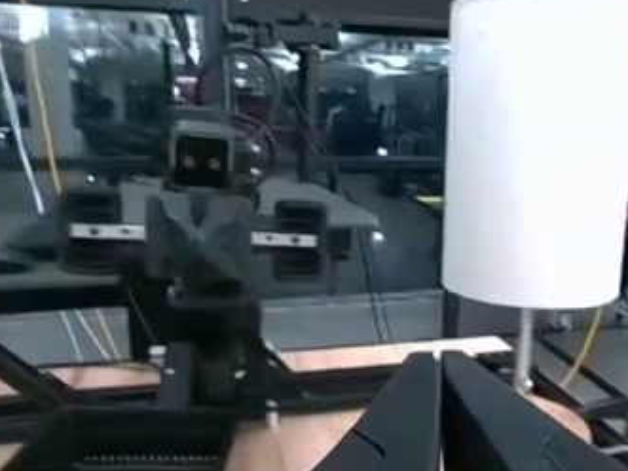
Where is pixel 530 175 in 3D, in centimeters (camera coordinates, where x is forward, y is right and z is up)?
(46.2, 16.8, 4.6)

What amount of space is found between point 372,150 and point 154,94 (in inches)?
48.16

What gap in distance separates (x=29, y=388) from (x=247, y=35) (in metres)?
0.887

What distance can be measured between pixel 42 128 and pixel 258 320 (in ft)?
10.252

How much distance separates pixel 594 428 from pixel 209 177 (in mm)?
440

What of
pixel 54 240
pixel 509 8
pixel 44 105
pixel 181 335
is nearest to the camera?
pixel 509 8

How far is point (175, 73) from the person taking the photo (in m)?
3.464

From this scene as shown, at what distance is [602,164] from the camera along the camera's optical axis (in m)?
0.458

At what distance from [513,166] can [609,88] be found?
91mm

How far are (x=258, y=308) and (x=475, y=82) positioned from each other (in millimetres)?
328

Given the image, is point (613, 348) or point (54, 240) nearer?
point (54, 240)

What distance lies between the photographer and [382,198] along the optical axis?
3.592m

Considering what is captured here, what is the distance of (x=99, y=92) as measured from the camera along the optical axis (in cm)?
342.5

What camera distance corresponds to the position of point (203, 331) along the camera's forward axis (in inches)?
25.39

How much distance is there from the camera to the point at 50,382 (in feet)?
2.066

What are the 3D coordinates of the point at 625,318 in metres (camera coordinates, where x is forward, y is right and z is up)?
(3.294, 1.772, -0.467)

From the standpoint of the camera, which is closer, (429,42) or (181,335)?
(181,335)

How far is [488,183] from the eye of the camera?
1.581ft

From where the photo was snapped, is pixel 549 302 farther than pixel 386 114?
No

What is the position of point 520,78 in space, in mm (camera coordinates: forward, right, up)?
(452, 156, 118)

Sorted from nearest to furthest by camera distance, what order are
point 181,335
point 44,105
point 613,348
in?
point 181,335 < point 613,348 < point 44,105

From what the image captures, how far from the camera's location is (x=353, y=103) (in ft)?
11.471

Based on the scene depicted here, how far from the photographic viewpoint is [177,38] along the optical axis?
3435 millimetres
